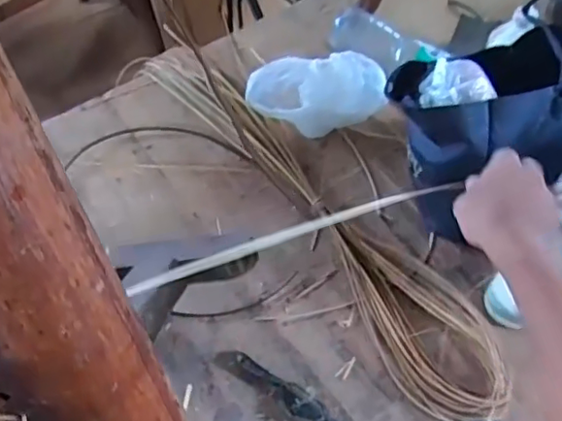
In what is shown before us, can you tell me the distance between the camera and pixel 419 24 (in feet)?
3.38

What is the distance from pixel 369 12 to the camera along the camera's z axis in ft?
3.25

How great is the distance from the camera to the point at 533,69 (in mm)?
670

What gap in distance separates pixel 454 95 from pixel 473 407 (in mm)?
348

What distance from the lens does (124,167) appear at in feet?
2.88

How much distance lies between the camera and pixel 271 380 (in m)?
0.68

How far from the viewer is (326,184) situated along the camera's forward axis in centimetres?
84.6

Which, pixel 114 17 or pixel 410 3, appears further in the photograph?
pixel 114 17

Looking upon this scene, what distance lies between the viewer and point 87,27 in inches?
79.17

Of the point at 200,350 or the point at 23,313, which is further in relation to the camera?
the point at 200,350

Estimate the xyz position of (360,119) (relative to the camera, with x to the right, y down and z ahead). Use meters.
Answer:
(0.122, -0.139, 0.910)

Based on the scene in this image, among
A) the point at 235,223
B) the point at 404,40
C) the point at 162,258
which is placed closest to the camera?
the point at 162,258

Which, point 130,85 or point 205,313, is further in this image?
point 130,85

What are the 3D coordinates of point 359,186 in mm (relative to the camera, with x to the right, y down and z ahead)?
(113, -34, 855)

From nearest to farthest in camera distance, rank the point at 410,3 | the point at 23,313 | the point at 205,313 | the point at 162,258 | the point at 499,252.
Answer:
the point at 23,313, the point at 499,252, the point at 162,258, the point at 205,313, the point at 410,3

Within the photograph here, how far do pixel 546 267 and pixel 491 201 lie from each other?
0.257 ft

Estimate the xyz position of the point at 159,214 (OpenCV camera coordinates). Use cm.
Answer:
(-17.2, 0.6, 83.7)

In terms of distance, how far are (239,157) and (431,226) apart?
30.1 centimetres

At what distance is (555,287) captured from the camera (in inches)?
17.89

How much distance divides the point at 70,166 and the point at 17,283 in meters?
0.67

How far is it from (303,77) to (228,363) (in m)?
0.44

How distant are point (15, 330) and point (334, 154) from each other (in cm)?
68.4

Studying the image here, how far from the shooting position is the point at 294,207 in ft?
2.73
